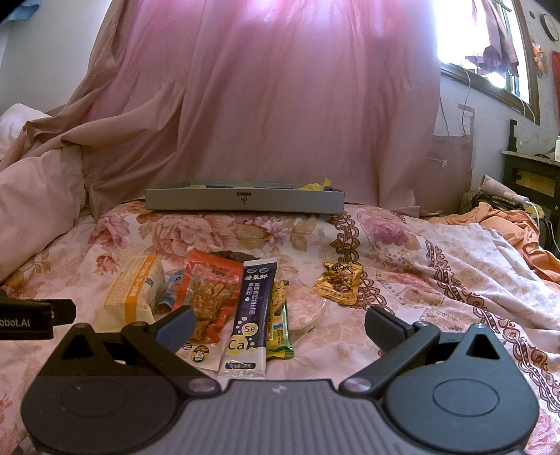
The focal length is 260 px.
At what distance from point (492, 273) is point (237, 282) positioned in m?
0.45

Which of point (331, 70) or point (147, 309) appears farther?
point (331, 70)

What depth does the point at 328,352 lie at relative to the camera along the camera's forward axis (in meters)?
0.23

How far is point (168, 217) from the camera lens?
42.8 cm

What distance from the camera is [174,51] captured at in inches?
22.38

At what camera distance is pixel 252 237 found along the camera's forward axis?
419 mm

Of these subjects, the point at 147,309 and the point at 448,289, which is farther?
the point at 448,289

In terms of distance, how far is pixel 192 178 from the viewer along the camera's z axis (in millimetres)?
667

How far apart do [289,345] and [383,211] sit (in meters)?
0.37

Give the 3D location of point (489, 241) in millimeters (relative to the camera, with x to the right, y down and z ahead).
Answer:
(496, 23, 480)

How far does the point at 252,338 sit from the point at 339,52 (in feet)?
2.31

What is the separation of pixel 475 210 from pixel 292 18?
773mm

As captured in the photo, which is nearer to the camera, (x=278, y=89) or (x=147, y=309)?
(x=147, y=309)

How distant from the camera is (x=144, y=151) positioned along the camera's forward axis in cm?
53.7

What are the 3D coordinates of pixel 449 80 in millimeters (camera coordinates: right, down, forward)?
(626, -560, 724)

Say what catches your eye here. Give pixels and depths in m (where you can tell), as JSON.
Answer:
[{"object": "flat grey box", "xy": [242, 202], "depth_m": 0.425}, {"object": "orange-red packet", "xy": [210, 293], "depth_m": 0.301}, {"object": "dark blue sachet", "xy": [253, 311], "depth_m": 0.263}, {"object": "gold packet", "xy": [339, 282], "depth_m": 0.365}, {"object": "dark side table", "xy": [531, 175]}, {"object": "pink curtain", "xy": [296, 104], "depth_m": 0.637}]

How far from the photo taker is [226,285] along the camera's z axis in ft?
1.03

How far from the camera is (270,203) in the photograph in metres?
0.43
